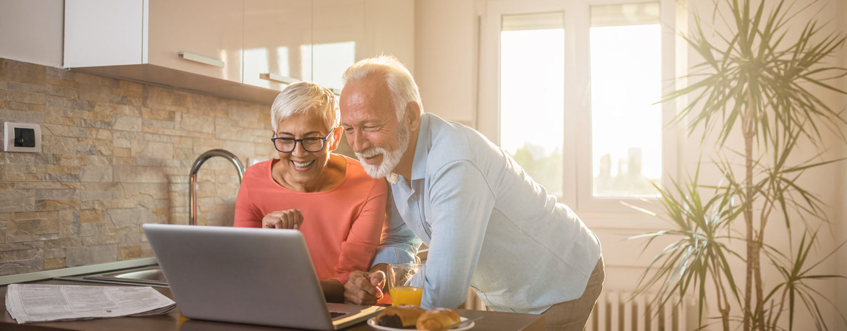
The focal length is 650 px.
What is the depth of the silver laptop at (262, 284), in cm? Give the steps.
Edges: (169, 287), (383, 308)
Physical size: about 33.8 cm
Size in the image = sqrt((383 - 169)^2 + (308 - 287)^2) = 215 px
Depth = focal length * physical size / size in the image = 650 * 33.8 / 215 = 102.2 cm
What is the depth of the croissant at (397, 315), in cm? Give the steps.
Edges: (375, 321), (425, 310)
Physical size: about 7.8 cm
Size in the image = sqrt((425 - 375)^2 + (321 - 310)^2) = 51 px
Depth = focal length * physical size / size in the image = 650 * 7.8 / 51 = 99.4 cm
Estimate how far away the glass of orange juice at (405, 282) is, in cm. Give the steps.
Edges: (405, 263), (405, 305)
Physical size: about 7.5 cm
Size in the image = 305 - 263 = 42 px
Depth = focal length * physical size / size in the image = 650 * 7.5 / 42 = 116.1 cm
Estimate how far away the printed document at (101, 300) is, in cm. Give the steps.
Edges: (5, 303), (176, 304)
Physical size: about 32.8 cm
Size in the image = sqrt((176 - 5)^2 + (304 - 303)^2) = 171 px
Depth = focal length * physical size / size in the image = 650 * 32.8 / 171 = 124.7 cm
